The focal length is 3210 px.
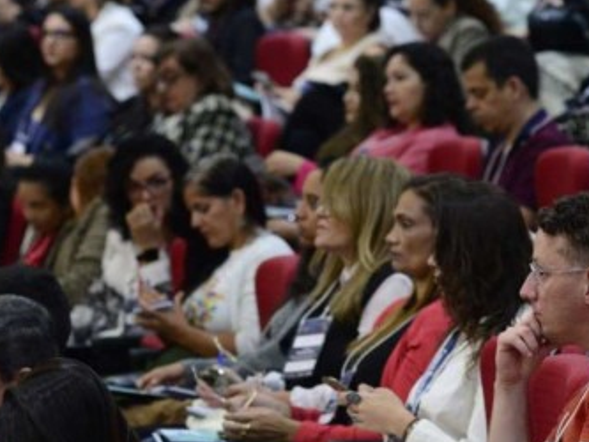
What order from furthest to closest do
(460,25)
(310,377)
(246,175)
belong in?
(460,25)
(246,175)
(310,377)

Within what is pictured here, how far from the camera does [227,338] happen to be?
8589 mm

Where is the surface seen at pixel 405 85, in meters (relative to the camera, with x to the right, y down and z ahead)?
(0.33, -0.40, 9.38)

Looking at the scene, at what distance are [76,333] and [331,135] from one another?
1854 millimetres

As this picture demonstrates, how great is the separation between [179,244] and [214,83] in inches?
68.9

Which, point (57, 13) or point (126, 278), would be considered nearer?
point (126, 278)

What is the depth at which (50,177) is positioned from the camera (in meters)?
10.1

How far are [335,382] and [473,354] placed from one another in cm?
47

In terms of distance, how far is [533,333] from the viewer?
5.48 metres

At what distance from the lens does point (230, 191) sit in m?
8.81

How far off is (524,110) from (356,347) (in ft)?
6.46

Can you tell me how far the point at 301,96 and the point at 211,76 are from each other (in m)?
0.42

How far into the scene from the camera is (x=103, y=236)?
9708 mm

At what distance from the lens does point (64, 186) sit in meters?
10.1

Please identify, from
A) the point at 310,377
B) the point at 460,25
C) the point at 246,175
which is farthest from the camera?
the point at 460,25

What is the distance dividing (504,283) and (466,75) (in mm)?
2761

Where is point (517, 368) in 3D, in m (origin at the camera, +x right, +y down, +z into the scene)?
(0.38, 0.25, 5.51)

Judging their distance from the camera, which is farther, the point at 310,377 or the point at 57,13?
the point at 57,13

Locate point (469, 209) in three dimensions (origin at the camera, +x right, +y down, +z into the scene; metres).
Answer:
(0.35, -0.02, 6.35)

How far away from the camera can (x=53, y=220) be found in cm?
1007

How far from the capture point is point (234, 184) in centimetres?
879

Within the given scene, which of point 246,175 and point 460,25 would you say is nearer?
point 246,175

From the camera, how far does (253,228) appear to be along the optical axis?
8.96 m
